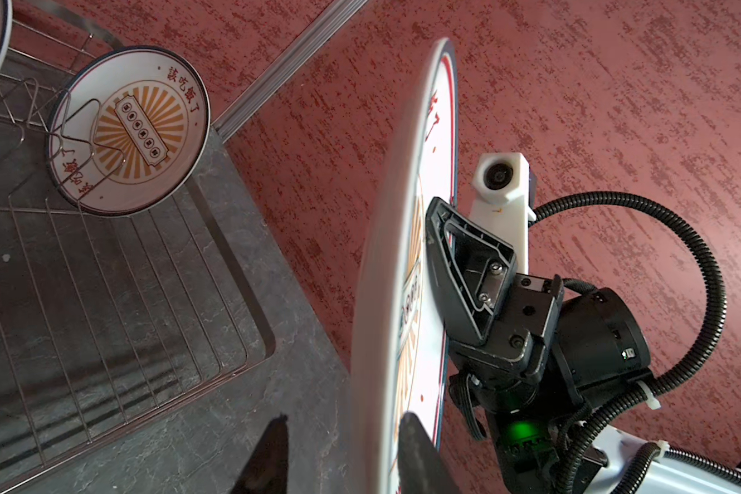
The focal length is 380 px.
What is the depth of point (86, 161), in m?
0.396
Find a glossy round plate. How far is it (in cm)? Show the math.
Position in the image: (130, 126)
Opposite edges: (93, 213), (163, 50)
Size in the image = √((163 − 93)² + (213 − 50)²) = 177 px
Physical size ≈ 17.7 cm
Depth = focal length × physical size / size in the image = 380 × 17.7 / 177 = 38.0 cm
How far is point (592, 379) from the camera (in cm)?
26.4
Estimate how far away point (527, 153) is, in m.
0.655
